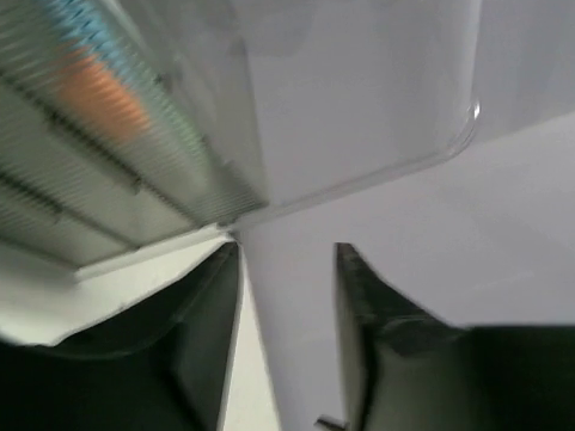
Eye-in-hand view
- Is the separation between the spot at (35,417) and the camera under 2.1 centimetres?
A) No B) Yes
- A
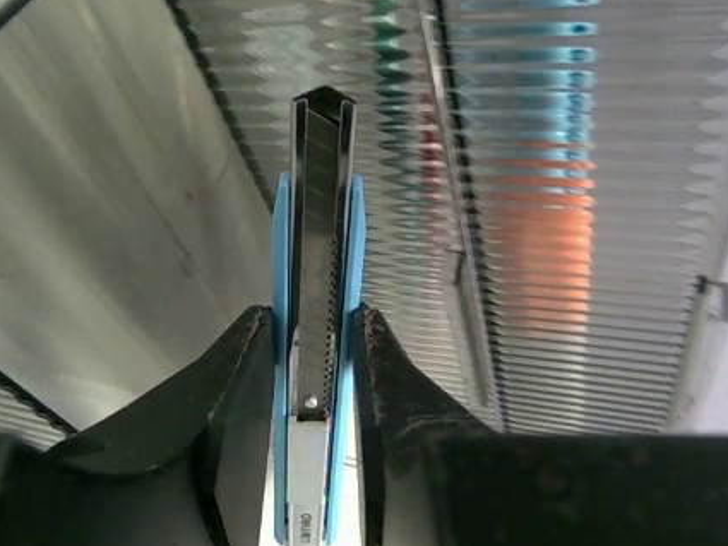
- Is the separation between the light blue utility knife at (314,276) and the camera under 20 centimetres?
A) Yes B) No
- A
